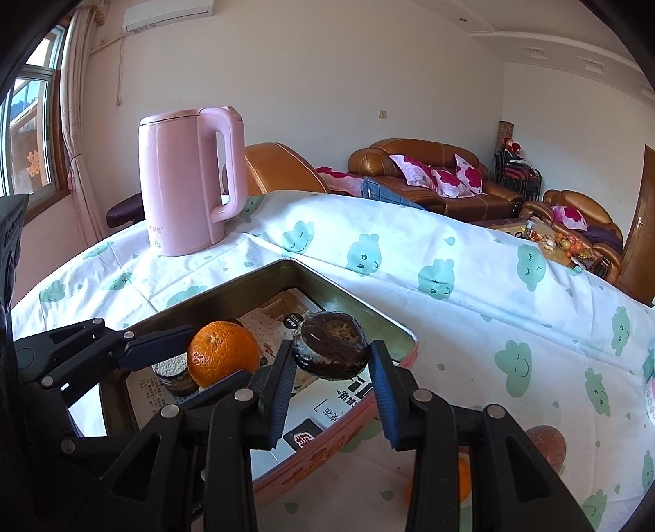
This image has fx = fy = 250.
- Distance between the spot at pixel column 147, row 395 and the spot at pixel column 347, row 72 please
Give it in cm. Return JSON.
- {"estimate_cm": 263.9}
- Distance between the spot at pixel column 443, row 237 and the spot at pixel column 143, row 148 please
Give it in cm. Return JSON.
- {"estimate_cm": 42.7}
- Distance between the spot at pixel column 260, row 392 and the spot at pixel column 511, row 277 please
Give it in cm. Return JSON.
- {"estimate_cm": 27.8}
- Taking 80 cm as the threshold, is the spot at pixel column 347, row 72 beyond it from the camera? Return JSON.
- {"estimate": true}
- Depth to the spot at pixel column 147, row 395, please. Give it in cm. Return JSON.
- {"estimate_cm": 14.6}
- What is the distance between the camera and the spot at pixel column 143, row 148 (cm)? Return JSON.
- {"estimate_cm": 24.8}
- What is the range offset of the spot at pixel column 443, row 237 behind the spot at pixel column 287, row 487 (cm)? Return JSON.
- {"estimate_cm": 16.8}
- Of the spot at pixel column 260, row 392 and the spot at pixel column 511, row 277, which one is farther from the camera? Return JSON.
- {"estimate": "spot at pixel column 511, row 277"}
